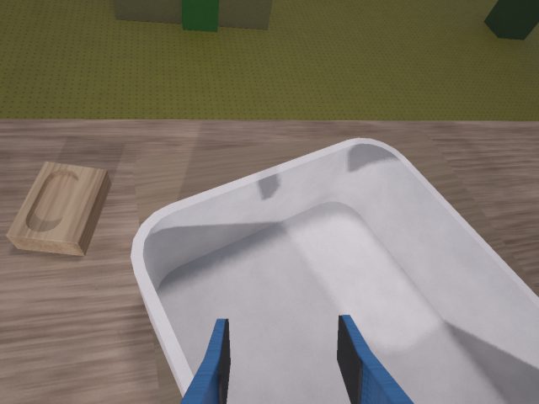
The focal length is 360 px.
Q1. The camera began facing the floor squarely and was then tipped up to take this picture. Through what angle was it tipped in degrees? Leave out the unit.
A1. 36

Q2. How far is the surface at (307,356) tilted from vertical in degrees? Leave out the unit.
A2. 90

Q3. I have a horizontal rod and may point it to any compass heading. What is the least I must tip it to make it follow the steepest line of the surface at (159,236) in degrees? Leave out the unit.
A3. 90

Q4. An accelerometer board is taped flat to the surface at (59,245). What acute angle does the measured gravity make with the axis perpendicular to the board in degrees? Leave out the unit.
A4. 89

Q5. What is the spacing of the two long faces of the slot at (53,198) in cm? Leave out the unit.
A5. 2.6

